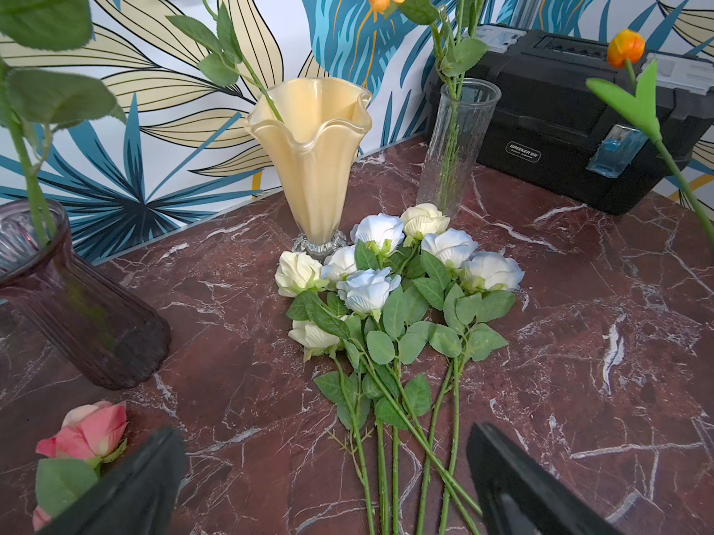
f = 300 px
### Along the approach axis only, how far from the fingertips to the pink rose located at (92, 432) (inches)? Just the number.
5.6

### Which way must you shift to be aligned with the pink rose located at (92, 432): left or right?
left

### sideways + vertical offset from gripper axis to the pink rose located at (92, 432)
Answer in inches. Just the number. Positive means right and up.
(-9.5, -7.8)

